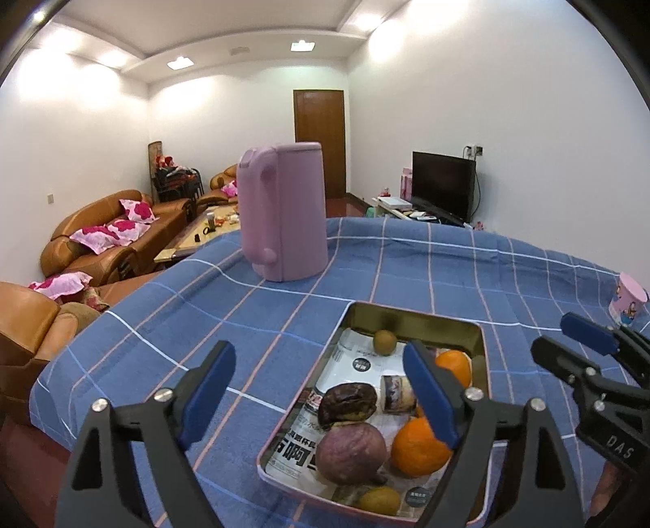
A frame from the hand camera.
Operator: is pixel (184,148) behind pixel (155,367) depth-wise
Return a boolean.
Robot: true
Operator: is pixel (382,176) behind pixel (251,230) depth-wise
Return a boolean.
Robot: true
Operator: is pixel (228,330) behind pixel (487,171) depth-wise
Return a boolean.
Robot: false
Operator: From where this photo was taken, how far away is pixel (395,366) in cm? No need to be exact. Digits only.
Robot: 24
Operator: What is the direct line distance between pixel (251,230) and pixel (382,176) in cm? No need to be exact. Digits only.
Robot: 310
